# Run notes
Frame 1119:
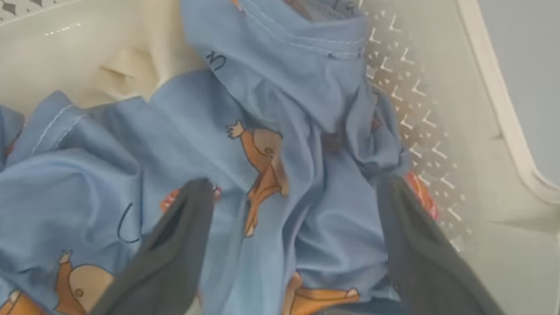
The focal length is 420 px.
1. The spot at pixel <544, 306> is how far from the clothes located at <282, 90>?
About 9.7 centimeters.
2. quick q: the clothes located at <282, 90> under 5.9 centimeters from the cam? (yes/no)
No.
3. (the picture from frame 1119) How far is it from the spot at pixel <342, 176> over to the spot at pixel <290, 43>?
About 4.2 centimeters.
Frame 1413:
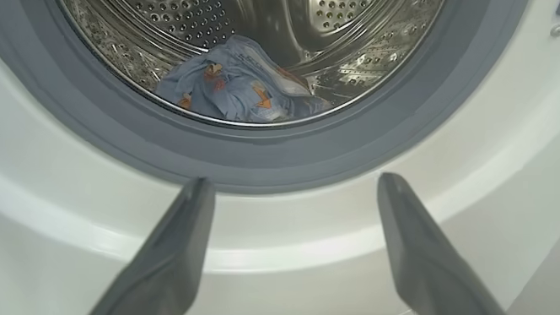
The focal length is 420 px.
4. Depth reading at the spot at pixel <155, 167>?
About 30.2 centimeters.
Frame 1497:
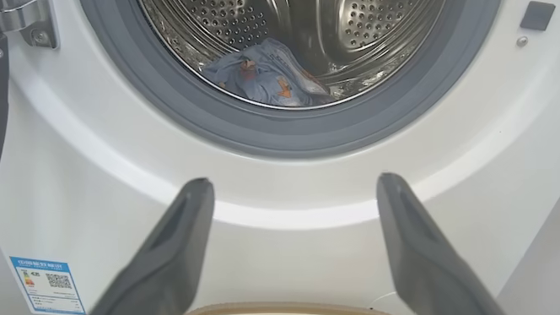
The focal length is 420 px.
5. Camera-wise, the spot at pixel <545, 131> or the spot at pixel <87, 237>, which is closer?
The spot at pixel <545, 131>.
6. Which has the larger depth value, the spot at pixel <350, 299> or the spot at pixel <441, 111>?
The spot at pixel <350, 299>.
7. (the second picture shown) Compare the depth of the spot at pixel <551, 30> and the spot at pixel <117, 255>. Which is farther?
The spot at pixel <117, 255>.
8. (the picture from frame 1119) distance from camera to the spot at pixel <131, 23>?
About 19.3 centimeters.
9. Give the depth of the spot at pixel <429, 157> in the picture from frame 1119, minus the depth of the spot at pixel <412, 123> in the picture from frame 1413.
-15.7 centimeters.
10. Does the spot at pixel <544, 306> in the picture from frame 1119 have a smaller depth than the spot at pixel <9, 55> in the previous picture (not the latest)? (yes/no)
Yes.
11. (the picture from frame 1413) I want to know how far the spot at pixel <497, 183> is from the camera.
About 32.5 centimeters.
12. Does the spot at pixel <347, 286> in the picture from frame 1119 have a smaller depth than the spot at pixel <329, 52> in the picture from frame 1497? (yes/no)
Yes.
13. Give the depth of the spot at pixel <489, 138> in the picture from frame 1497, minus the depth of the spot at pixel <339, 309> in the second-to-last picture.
-7.1 centimeters.
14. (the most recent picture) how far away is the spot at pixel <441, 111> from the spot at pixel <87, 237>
About 36.9 centimeters.
